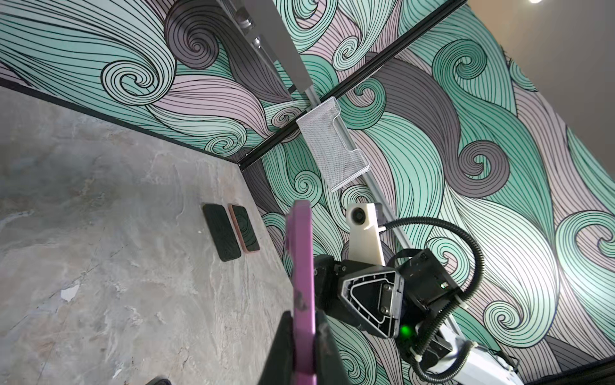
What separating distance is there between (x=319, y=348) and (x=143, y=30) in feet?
1.772

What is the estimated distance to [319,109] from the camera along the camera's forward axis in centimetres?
75.9

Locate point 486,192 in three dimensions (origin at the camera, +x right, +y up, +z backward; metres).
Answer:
(0.560, 0.016, -0.657)

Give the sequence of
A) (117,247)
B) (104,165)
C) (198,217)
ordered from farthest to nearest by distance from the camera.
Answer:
(198,217)
(104,165)
(117,247)

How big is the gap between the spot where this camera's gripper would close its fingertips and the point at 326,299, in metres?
0.190

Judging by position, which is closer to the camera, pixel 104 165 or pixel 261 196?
pixel 104 165

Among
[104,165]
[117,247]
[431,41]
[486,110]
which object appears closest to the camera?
[117,247]

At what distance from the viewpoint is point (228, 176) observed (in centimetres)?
75.1

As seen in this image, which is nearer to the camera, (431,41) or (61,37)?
(61,37)

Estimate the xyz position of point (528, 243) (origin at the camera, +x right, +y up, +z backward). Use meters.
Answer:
(0.648, -0.121, -0.619)

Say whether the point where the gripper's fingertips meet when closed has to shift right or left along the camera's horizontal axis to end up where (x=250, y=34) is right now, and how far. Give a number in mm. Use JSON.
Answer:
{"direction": "left", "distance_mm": 76}

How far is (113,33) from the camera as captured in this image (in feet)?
1.218

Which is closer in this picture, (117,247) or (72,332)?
(72,332)

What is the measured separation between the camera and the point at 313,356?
2.89 inches

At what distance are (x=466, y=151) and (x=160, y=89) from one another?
34.07 inches

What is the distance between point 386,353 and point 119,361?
75.2cm

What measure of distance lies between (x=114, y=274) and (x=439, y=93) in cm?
93.2

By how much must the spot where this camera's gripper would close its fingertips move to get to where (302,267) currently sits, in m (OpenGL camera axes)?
(0.001, 0.027, 0.015)

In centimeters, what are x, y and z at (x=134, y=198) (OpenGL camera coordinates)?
(-32.1, 0.0, -41.1)

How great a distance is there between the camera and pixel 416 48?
2.420 ft

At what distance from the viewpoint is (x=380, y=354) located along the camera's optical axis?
2.422 ft

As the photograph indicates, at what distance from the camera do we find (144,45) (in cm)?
40.7

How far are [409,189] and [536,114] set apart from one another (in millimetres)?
391

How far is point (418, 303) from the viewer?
0.936 ft

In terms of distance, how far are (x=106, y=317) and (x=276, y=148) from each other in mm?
712

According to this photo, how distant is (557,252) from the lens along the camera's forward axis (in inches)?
23.44

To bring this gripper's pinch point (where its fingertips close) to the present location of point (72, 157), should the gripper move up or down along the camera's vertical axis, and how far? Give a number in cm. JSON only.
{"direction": "up", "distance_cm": 11.4}
